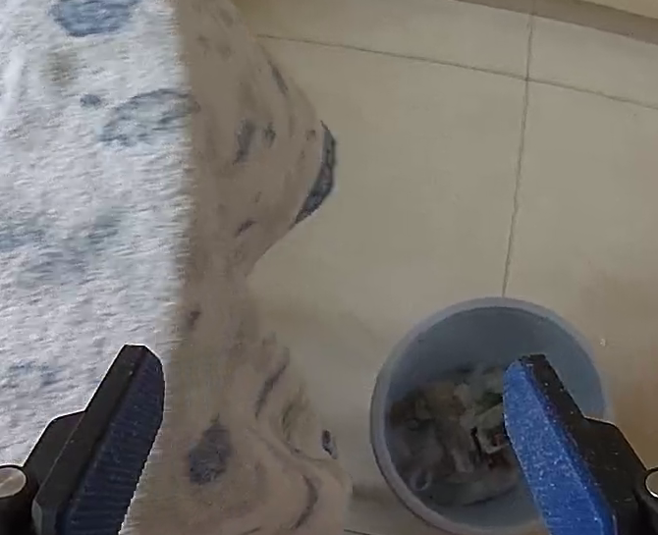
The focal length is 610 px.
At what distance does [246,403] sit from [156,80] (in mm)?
114

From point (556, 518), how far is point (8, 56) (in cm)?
23.2

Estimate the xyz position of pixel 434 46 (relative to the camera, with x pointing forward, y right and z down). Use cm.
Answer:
(105.6, 19.4, -40.1)

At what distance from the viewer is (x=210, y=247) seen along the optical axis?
184 mm

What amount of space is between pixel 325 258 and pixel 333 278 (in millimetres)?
34

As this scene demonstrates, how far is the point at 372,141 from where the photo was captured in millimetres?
993

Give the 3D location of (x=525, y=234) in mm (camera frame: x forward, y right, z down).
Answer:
(918, 306, -48)

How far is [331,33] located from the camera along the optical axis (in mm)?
1080

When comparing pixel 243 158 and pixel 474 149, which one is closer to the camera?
pixel 243 158

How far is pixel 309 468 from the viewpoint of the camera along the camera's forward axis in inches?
9.98

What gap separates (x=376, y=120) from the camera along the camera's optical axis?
3.309 feet

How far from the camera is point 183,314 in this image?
0.17 m

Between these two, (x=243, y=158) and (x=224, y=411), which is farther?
(x=243, y=158)

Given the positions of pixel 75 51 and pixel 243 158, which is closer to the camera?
pixel 75 51

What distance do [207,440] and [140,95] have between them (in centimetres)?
11.2

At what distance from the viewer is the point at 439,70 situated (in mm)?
1036

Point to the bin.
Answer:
(491, 411)

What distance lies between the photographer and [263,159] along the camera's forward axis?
0.30 meters
